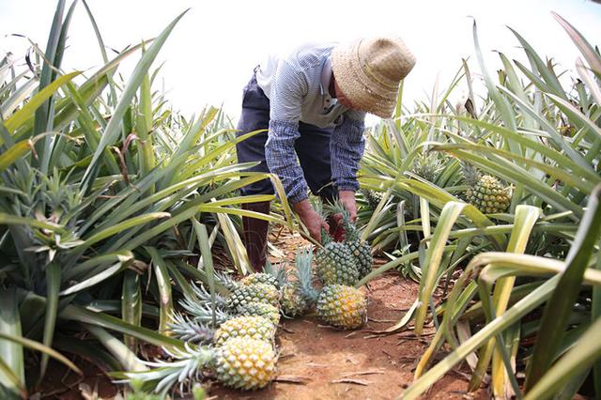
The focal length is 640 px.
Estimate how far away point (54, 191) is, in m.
1.573
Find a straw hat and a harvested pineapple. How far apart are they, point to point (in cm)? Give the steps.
Straw hat: pixel (372, 72), depth ≈ 196.7 cm
Harvested pineapple: pixel (223, 362), depth ≈ 156.6 cm
Gap in the image plane ≈ 89.3 cm
Depth gap = 196.7 - 156.6 = 40.1 cm
Straight-line distance = sqrt(gap in the image plane^2 + depth gap^2) = sqrt(89.3^2 + 40.1^2) = 97.9 cm
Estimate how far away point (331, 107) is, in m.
2.333
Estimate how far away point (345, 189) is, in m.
2.383
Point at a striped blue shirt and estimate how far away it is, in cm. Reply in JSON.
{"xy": [309, 107], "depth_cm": 230.8}
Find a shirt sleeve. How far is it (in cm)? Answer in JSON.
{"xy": [285, 130], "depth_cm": 213.1}
